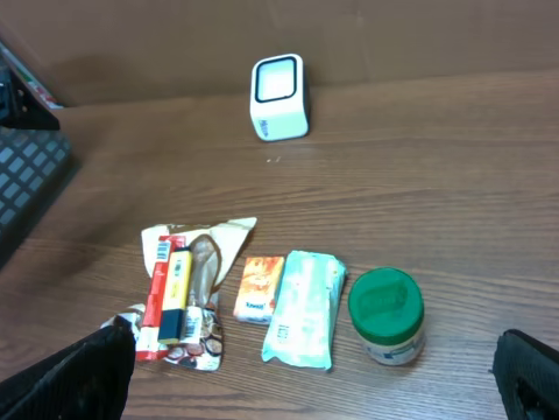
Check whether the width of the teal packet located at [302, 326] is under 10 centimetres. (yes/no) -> Yes.
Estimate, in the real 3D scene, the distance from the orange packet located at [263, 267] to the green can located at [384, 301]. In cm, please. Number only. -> 17.7
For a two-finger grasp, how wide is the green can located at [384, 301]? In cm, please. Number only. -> 6.1
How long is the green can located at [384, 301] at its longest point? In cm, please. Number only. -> 9.0
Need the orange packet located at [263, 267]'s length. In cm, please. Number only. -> 7.9
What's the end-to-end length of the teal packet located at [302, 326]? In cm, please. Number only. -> 12.2
